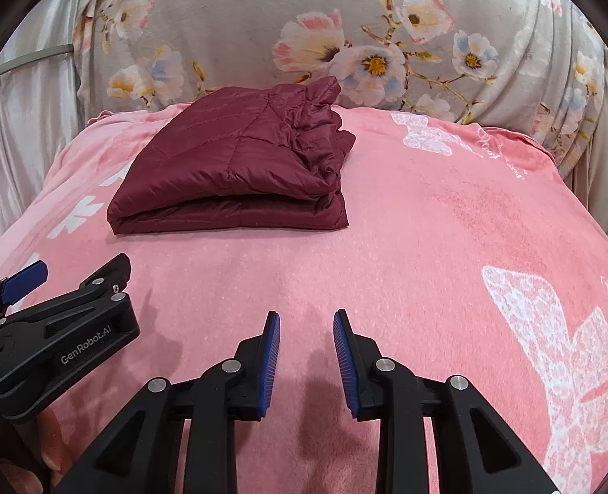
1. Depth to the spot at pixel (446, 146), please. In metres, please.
0.430
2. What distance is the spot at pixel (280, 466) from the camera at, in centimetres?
8.2
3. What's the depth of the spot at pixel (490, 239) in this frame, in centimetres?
20.7
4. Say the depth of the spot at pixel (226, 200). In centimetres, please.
21.1
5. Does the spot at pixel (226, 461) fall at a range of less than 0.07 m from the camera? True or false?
true
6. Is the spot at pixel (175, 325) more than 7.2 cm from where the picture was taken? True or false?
true
